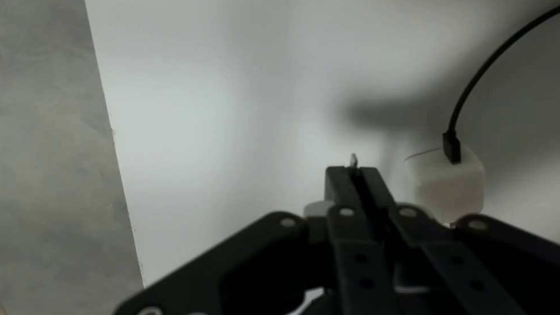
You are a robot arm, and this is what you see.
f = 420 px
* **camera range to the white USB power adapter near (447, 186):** 10.2 inches
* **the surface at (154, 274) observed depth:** 12.5 inches
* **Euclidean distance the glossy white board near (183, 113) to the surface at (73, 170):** 3.1 inches
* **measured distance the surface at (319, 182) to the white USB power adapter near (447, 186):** 3.1 inches
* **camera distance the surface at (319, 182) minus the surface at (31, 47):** 2.7 inches
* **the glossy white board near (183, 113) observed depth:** 9.4 inches
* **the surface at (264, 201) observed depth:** 11.2 inches
